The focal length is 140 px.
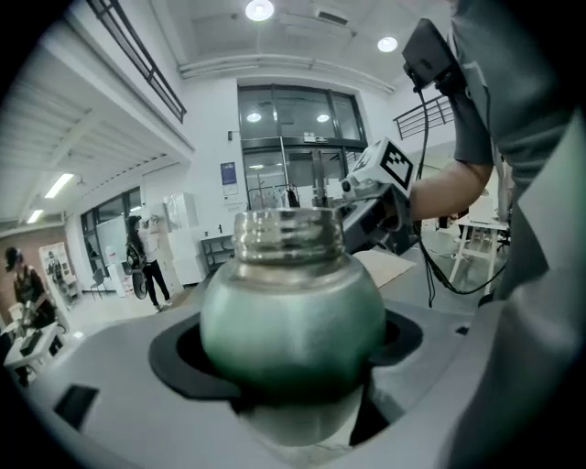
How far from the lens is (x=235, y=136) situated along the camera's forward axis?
2.495 metres

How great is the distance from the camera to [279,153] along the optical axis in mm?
3027

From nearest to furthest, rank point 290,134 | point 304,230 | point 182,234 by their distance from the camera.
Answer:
point 304,230, point 182,234, point 290,134

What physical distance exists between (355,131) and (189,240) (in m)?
5.302

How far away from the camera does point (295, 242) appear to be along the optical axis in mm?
64

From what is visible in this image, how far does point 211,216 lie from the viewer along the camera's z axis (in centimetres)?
261.2

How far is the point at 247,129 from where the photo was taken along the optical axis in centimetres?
276.4

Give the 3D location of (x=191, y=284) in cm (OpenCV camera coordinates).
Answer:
(-199.8, 100.8, 232.3)

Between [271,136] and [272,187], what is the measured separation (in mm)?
1384

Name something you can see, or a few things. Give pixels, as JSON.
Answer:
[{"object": "metal cup", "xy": [291, 307]}]

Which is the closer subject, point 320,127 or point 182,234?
point 182,234

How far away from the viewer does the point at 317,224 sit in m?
0.066

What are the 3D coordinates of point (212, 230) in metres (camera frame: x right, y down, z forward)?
(-1.643, -0.082, 2.654)

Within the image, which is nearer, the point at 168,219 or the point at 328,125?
the point at 168,219

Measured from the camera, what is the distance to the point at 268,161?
9.838 ft

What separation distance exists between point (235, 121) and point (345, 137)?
9.913 feet

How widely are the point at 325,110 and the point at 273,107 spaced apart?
1.560 metres

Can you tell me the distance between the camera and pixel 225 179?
2.592m
